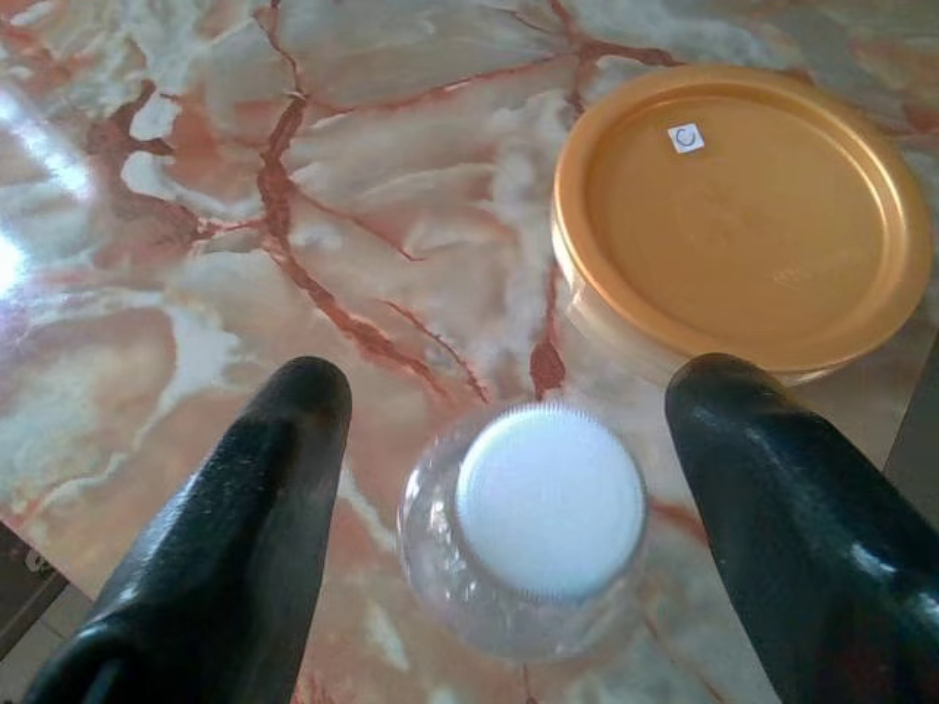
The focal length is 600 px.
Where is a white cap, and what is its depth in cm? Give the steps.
Location: (549, 484)
Opposite edges: (481, 432), (618, 569)
Apparent size = sqrt((618 - 481)**2 + (569 - 432)**2) = 194 px
Actual size ~ 2.8 cm
Distance from the camera = focal length * actual size / apparent size = 600 * 2.8 / 194 = 8.7 cm
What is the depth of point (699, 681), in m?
0.197
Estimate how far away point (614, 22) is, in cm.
32.7
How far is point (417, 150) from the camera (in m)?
0.292
